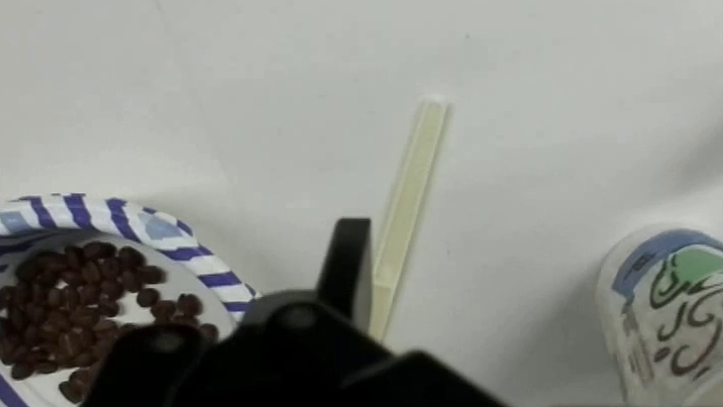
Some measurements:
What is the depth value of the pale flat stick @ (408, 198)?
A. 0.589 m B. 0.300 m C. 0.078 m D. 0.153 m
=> B.
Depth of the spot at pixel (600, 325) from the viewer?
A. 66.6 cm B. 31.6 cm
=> B.
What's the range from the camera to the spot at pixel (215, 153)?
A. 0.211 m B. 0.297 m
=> B.
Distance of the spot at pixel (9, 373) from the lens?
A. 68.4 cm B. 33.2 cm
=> B.
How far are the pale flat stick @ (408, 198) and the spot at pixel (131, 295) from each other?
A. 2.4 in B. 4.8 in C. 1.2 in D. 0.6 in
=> B.
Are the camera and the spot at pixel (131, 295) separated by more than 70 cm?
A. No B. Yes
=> A.
